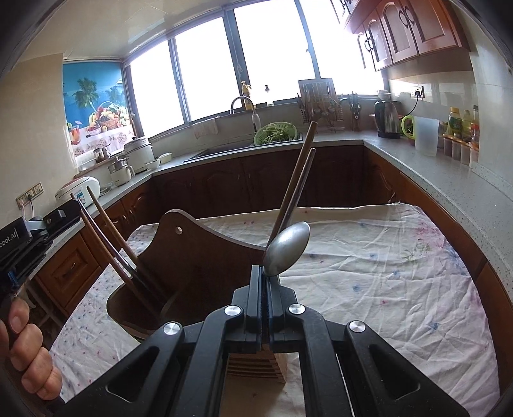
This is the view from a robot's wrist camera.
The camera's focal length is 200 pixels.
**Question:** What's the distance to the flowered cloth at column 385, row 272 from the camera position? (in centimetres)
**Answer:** The depth is 25.5 centimetres.

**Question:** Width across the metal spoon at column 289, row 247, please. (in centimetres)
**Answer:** Probably around 1.7 centimetres.

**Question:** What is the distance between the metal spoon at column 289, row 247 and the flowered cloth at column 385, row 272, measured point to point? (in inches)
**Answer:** Best guess: 9.6 inches.

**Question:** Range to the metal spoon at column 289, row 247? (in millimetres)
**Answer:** About 104 millimetres.

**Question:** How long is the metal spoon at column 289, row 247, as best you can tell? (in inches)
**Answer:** close to 1.5 inches

